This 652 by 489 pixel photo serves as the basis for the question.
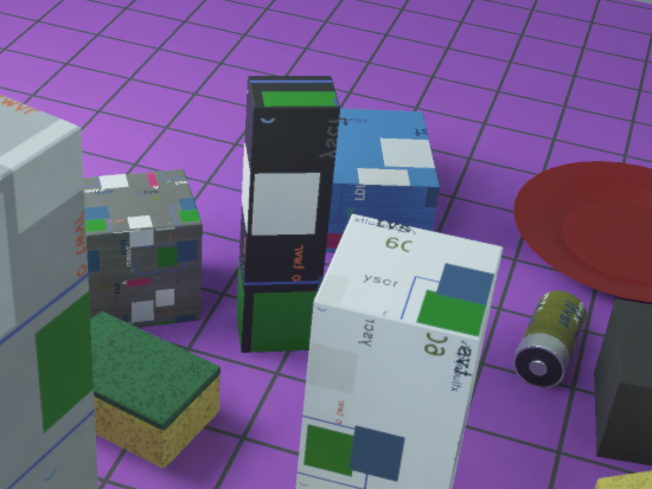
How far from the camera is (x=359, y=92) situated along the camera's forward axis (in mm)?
1037

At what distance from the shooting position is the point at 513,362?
75.5cm

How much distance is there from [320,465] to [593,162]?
0.49 m

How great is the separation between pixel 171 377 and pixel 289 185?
0.13 metres

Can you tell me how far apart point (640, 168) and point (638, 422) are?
30.7cm

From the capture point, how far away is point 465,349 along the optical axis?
48.0 cm

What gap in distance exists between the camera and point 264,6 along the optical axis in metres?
1.16

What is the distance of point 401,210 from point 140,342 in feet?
0.72

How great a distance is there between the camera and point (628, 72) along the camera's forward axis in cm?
110.6

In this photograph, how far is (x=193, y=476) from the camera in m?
0.68

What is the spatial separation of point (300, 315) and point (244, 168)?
0.333 ft

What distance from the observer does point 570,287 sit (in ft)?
2.77

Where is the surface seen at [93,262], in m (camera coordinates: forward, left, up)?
(0.732, 0.140, -0.011)

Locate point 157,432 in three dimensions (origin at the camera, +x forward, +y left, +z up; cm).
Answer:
(66.4, 9.2, -10.3)

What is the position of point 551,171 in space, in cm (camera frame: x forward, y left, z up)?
(93.3, -17.3, 5.6)

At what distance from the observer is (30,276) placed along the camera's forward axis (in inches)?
15.57

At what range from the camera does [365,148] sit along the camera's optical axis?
85.4 centimetres
